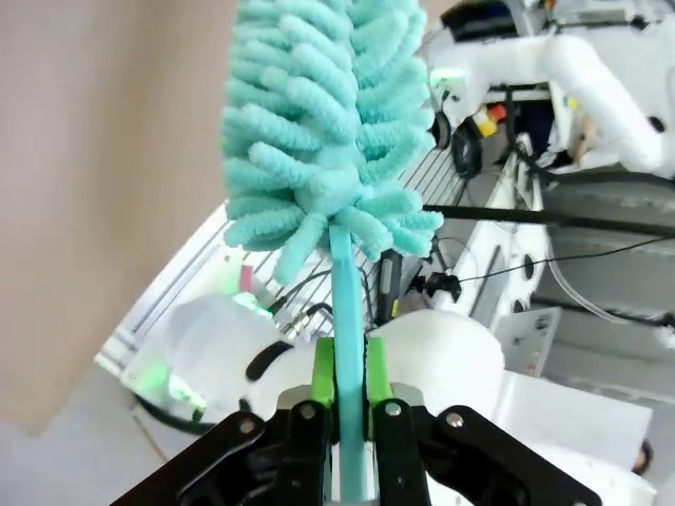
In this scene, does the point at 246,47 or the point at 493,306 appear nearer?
the point at 246,47

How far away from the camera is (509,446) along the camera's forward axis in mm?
86

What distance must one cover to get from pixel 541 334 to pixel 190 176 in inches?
38.17

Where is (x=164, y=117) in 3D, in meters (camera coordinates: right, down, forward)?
(-0.172, -0.145, 0.314)

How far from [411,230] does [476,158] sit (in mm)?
1028

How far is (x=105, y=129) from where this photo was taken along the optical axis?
0.27 meters

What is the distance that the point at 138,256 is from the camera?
318 millimetres

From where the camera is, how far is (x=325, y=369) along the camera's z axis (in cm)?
12.1

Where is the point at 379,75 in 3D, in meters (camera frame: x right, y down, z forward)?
(0.013, -0.073, 0.130)

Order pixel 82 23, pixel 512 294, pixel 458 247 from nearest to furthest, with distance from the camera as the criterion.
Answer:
1. pixel 82 23
2. pixel 458 247
3. pixel 512 294

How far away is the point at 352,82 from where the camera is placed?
0.12m

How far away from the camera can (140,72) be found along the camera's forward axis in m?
0.28

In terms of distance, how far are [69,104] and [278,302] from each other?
425mm

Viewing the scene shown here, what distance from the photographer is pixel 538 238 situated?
1420 millimetres

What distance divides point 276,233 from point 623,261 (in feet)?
11.08

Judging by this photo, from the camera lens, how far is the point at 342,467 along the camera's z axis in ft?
0.36

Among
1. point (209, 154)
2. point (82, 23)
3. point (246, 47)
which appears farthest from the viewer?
point (209, 154)

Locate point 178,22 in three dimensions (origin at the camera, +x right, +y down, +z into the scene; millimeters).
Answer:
(-166, -248, 299)

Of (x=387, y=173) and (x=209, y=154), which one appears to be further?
(x=209, y=154)

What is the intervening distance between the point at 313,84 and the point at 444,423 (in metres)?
0.11

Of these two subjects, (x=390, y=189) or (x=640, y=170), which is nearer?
(x=390, y=189)

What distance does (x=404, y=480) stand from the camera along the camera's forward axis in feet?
0.25

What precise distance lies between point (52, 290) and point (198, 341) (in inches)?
8.97
